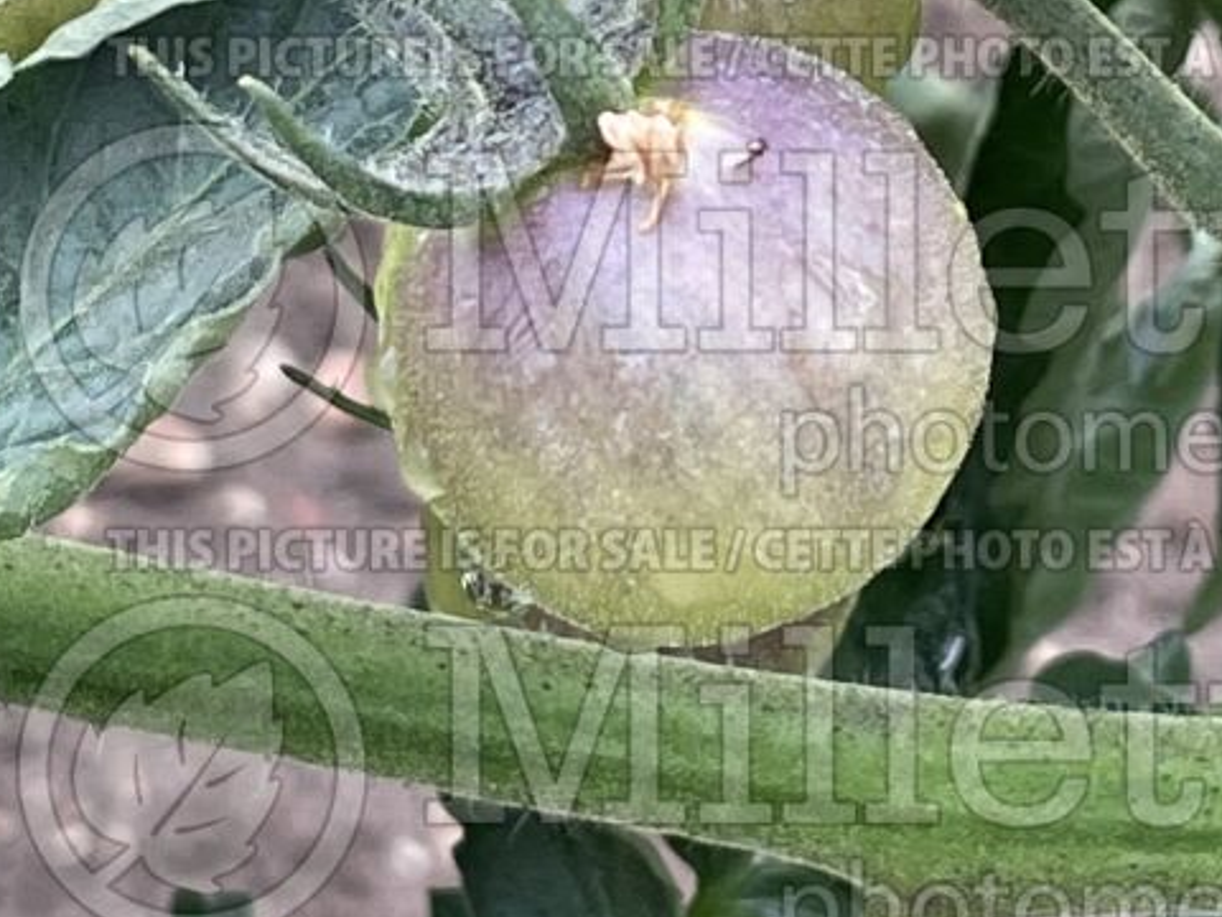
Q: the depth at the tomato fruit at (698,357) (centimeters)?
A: Approximately 24.8 cm
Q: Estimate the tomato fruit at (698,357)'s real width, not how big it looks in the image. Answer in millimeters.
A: Approximately 35 mm
